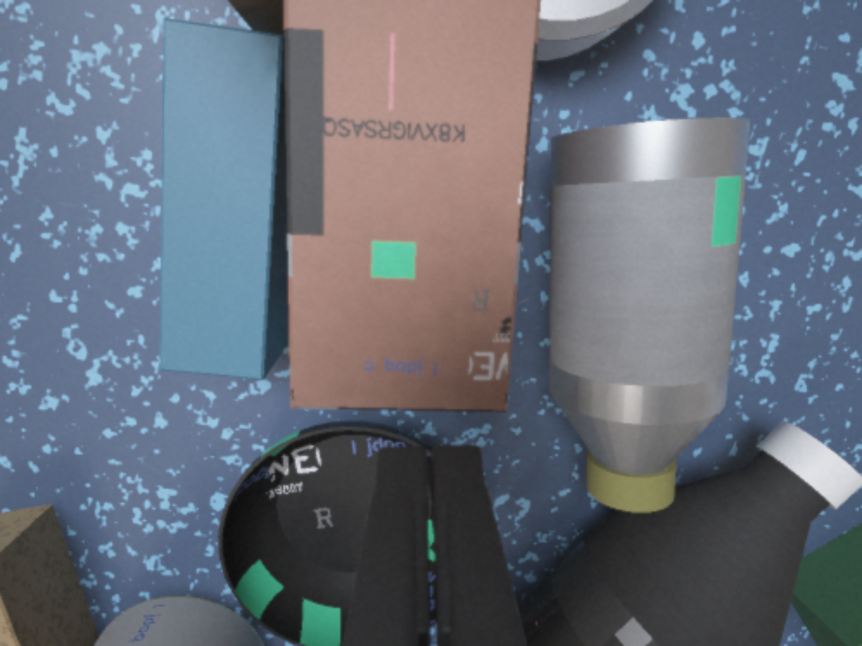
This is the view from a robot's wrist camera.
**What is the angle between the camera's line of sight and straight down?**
14 degrees

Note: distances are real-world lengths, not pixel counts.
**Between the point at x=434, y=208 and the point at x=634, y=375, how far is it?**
10.0 cm

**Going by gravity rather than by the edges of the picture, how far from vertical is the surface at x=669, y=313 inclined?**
84 degrees

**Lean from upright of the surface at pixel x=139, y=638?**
0 degrees

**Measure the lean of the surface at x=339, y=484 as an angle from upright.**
90 degrees

